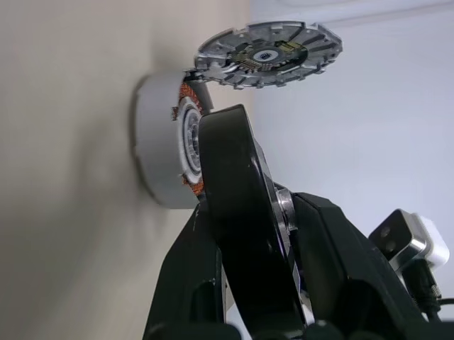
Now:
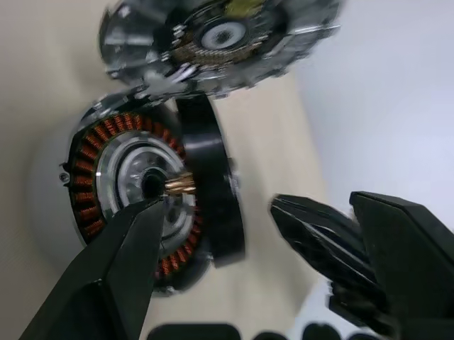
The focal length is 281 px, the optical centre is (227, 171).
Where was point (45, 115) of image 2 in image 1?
[154, 72]
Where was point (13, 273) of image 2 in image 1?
[128, 155]
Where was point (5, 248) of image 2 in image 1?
[130, 137]
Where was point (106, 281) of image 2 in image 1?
on the gripper
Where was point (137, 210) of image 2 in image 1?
on the gripper
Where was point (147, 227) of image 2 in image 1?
on the gripper
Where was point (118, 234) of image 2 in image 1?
on the gripper
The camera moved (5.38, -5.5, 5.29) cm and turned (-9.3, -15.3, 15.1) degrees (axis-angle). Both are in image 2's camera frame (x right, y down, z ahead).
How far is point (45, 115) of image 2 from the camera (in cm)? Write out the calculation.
Match in image 1: (154, 72)
Lens distortion: small
With the camera's turn undone = (154, 72) rotated by (9.3, 15.3, -15.1) degrees = (198, 37)
Shift in x = 198 - 45 = 153 px
Pixels from centre = 198 - 227 = -29 px
Depth = (focal length × move right - pixels from centre × move ahead) / shift = (281 × 5.38 - (-29) × 5.29) / 153 = (1511.78 - (-153.41)) / 153 = 1665.19 / 153 = 10.9 cm
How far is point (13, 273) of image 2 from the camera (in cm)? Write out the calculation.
Match in image 1: (128, 155)
Lens distortion: too large to triangulate
Depth by eye ≈ 8.8 cm
